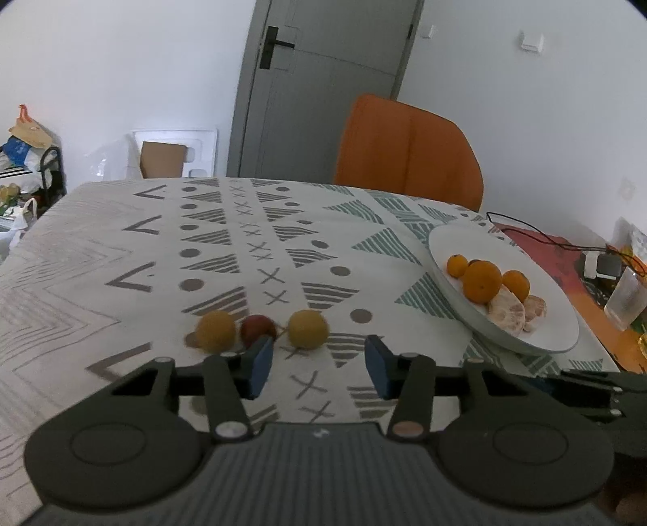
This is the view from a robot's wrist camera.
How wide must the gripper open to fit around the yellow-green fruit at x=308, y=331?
2.8 cm
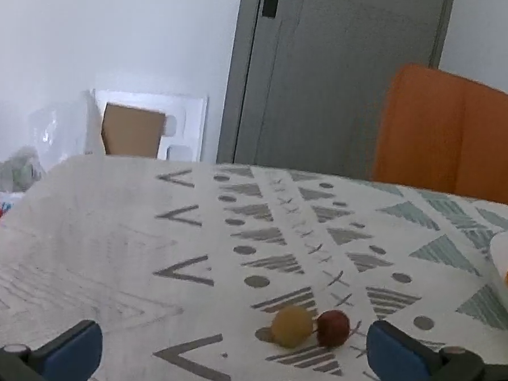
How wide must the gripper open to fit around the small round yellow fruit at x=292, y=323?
2.9 cm
